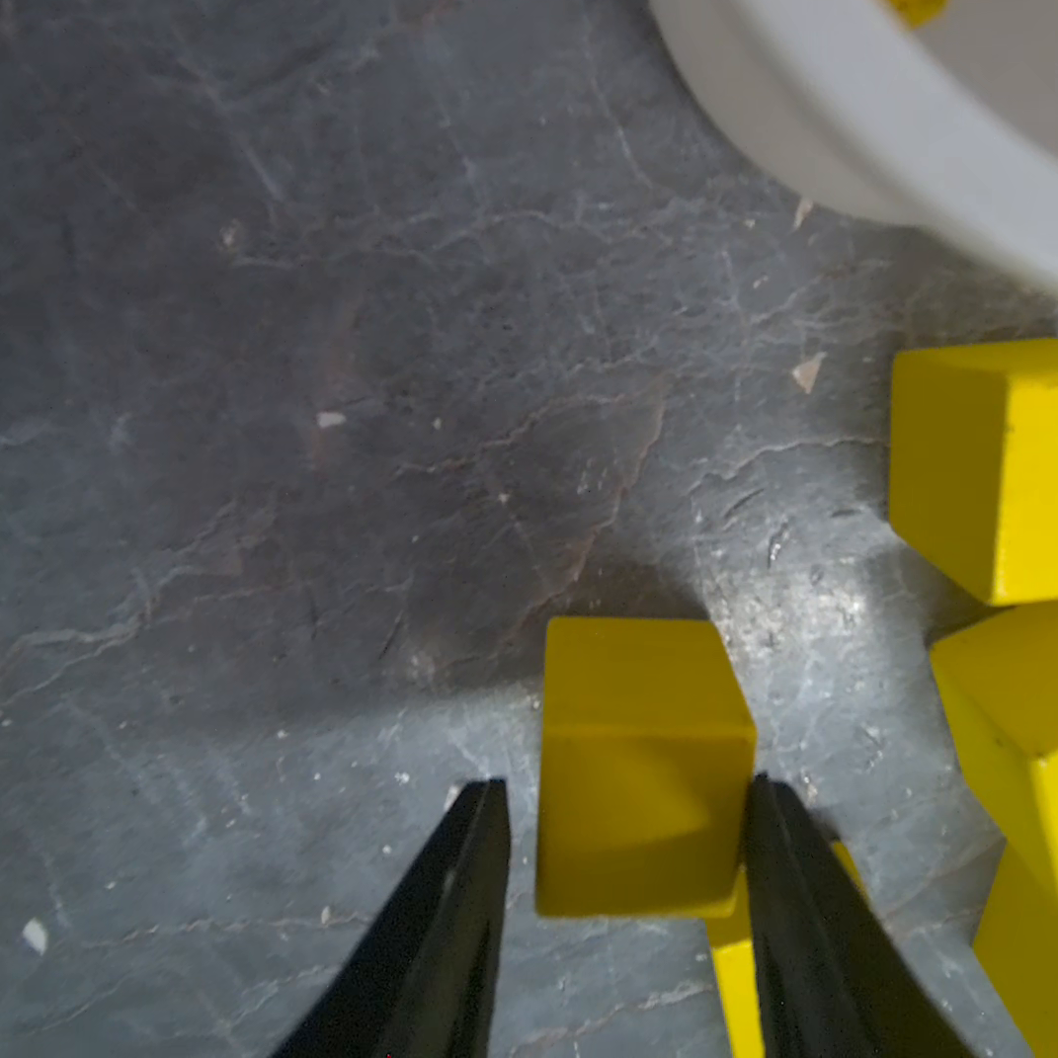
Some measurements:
The true width of the yellow cube near x=638, y=694 is 28 millimeters.
